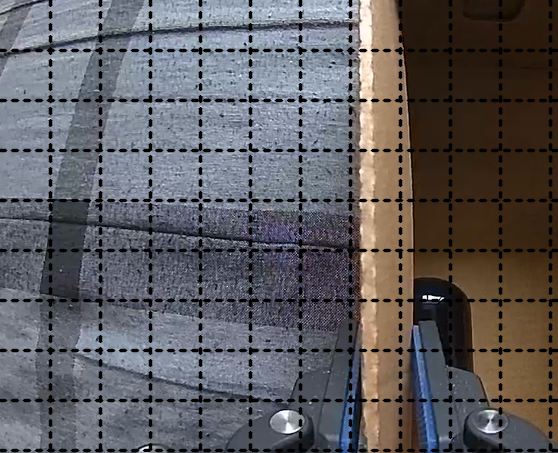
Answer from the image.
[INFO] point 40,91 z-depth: 26 centimeters
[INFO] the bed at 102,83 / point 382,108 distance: 21 centimeters
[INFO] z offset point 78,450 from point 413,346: 9 centimeters
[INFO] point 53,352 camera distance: 22 centimeters
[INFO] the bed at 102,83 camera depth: 25 centimeters
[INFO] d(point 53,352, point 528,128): 27 centimeters
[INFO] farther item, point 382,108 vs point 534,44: point 534,44
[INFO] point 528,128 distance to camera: 19 centimeters
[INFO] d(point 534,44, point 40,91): 29 centimeters
